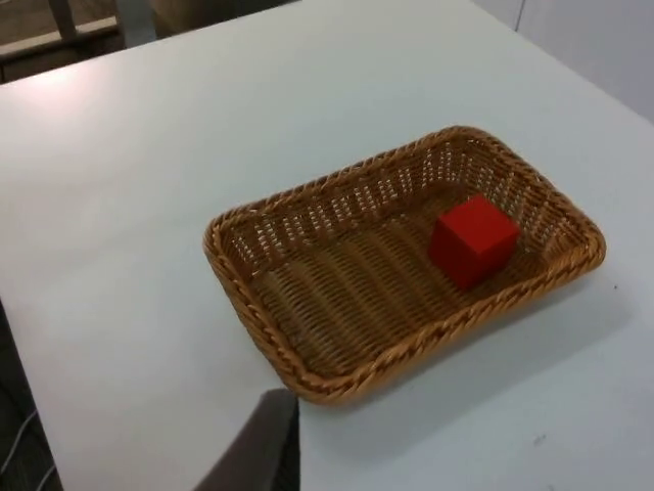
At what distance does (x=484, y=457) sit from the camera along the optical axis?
1.486 ft

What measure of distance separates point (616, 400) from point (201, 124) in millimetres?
494

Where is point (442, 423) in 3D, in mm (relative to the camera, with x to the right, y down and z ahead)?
(88, 121, 469)

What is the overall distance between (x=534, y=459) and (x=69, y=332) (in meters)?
0.375

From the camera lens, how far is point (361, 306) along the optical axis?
0.521 m

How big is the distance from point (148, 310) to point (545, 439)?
332 mm

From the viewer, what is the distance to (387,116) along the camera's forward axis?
713 mm

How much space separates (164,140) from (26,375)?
0.295 m

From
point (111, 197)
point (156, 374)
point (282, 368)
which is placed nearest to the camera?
point (282, 368)

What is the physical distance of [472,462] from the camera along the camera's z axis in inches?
17.71

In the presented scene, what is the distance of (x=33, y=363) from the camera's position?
496 millimetres

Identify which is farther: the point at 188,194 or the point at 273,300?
the point at 188,194

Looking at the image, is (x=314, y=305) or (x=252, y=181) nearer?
(x=314, y=305)

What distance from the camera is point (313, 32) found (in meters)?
0.828

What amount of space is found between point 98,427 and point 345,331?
7.83 inches

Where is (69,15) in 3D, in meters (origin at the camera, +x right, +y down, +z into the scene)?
(-0.892, -0.863, 2.192)

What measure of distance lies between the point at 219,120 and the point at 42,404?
0.364 metres

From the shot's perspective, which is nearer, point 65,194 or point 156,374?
point 156,374

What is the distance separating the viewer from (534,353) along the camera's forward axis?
0.512 m

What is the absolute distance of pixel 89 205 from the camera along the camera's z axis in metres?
0.610

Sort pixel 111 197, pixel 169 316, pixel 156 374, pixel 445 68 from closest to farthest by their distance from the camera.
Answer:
pixel 156 374, pixel 169 316, pixel 111 197, pixel 445 68

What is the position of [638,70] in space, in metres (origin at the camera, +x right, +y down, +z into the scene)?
(0.351, -0.217, 0.706)

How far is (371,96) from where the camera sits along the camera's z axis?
0.737 m
